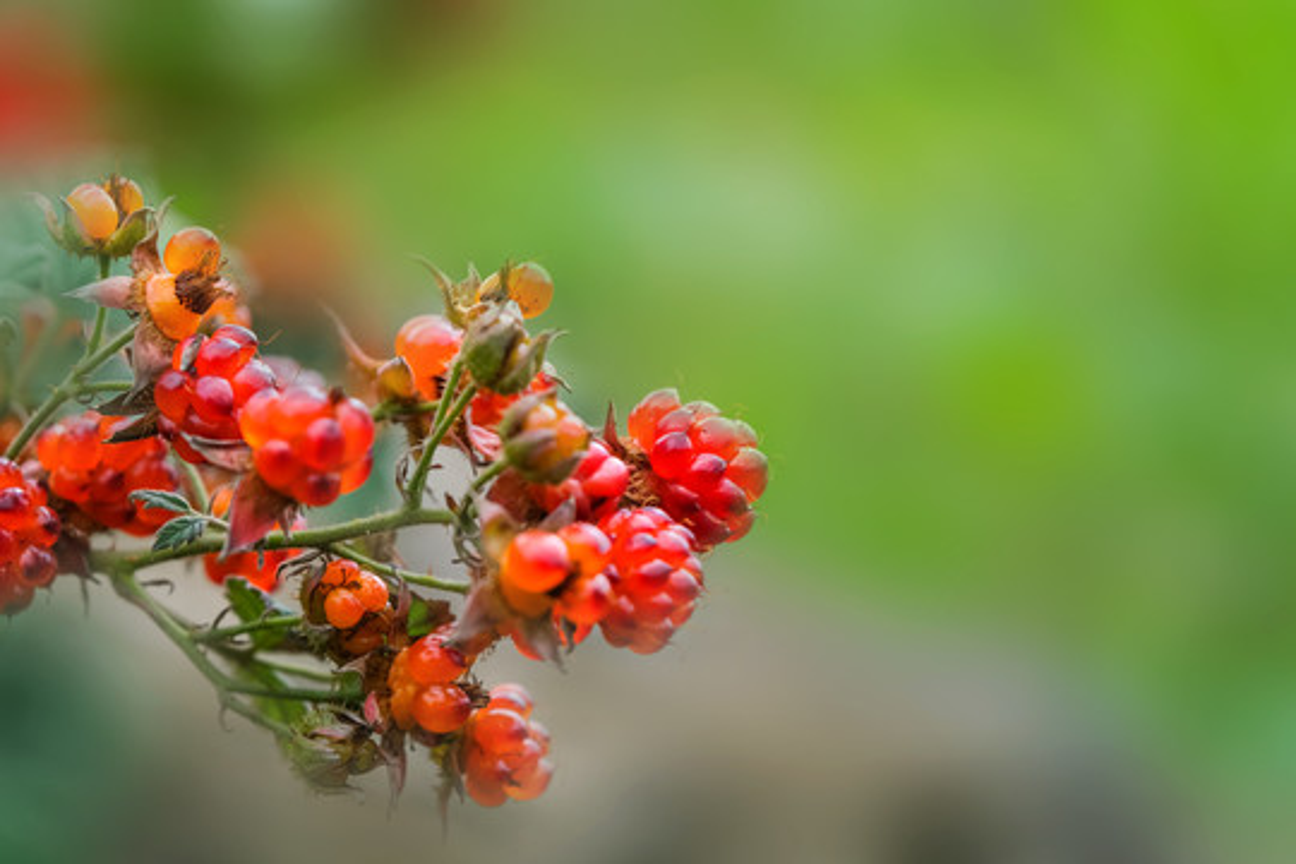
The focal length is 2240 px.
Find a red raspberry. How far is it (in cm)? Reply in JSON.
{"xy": [702, 466], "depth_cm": 19.5}
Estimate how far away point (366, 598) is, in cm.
19.8
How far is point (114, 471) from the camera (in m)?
0.208
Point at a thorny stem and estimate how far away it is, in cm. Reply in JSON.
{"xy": [284, 543], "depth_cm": 18.4}
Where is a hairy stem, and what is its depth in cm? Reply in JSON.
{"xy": [438, 433], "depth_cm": 18.6}
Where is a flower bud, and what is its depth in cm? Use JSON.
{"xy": [505, 351], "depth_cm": 18.3}
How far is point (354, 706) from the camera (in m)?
0.200
